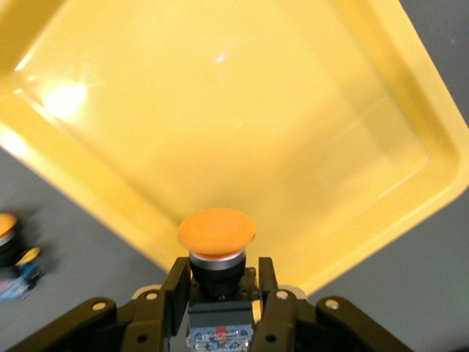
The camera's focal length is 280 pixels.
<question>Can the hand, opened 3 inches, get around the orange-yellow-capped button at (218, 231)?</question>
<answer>yep</answer>
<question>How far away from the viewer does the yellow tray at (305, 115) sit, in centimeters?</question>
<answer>23.1 centimeters</answer>
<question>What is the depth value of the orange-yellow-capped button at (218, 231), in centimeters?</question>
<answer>13.3 centimeters</answer>
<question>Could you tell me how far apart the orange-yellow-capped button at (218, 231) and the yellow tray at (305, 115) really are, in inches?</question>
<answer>5.5 inches</answer>
